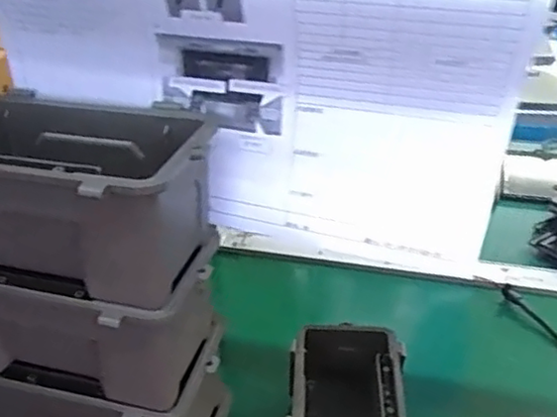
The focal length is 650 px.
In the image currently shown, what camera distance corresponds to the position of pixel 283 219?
0.40 metres

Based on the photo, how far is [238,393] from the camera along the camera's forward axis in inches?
34.06

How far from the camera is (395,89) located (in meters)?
0.35

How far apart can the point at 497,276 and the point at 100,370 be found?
604 mm

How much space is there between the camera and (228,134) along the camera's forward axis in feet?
1.29

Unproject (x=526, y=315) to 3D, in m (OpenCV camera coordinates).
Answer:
(0.297, 0.131, 0.812)

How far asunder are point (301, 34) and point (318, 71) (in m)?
0.03

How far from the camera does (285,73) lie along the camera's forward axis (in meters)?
0.36

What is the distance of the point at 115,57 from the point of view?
1.249ft

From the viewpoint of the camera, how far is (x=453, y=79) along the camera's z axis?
1.109 feet

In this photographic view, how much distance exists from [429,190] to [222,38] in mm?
141

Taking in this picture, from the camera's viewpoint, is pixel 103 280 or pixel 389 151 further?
pixel 389 151

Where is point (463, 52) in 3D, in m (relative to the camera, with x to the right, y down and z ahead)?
(0.086, -0.072, 0.324)

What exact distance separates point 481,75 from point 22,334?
0.29 metres

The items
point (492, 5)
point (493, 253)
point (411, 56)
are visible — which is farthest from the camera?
point (493, 253)

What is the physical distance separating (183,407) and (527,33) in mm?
266

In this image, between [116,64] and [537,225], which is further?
[537,225]

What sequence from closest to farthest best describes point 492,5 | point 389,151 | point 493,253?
point 492,5 → point 389,151 → point 493,253

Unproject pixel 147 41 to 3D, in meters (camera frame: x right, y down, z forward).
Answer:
(-0.075, -0.095, 0.371)

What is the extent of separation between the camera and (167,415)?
0.37 m

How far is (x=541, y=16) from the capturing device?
0.981 feet

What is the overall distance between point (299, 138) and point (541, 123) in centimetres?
97.8

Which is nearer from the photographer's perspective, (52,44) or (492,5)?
(492,5)
